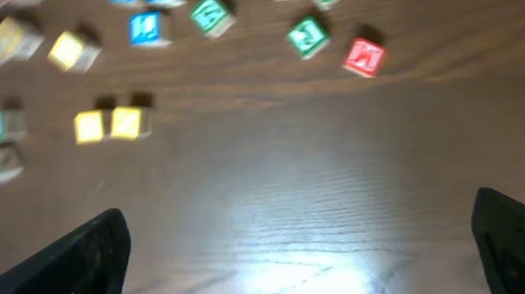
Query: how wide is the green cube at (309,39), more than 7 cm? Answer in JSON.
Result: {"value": false}
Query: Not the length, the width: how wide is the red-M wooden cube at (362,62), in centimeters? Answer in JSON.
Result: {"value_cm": 3.1}
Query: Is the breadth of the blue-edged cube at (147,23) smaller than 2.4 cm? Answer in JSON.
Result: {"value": false}
